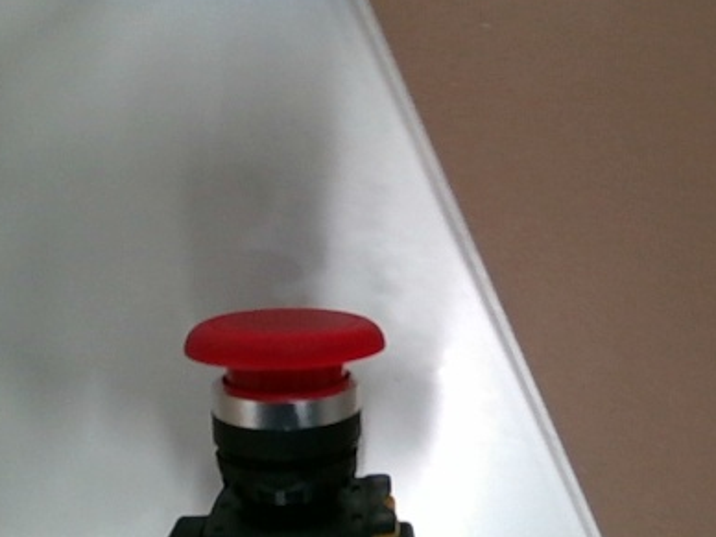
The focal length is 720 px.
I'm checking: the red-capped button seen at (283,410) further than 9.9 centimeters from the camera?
yes
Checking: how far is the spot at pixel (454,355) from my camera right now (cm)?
21.1 centimeters
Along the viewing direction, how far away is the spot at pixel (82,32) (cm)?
19.4 centimeters
